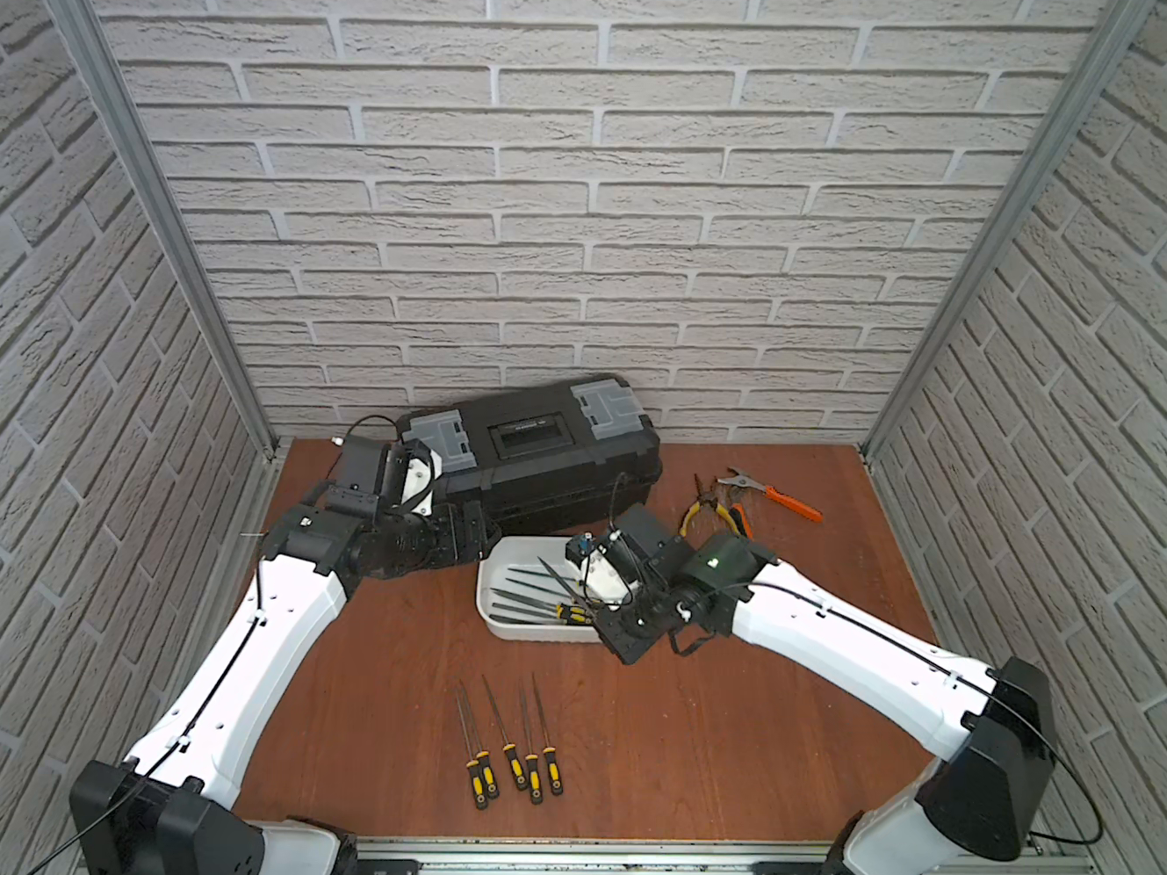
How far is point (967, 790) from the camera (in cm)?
44.4
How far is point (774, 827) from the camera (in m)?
0.815
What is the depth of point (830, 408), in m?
1.214
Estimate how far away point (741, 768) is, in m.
0.855
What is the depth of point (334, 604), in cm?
51.6
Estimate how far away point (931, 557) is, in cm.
110.3
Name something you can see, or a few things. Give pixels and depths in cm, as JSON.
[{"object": "orange handled pliers", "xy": [736, 481], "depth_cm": 116.1}]
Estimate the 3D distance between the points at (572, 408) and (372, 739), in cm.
58.5
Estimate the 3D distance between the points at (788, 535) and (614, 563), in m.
0.587
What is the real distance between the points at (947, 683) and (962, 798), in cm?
7.9
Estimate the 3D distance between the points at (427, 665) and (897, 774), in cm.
66.7
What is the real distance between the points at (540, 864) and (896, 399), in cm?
98.3
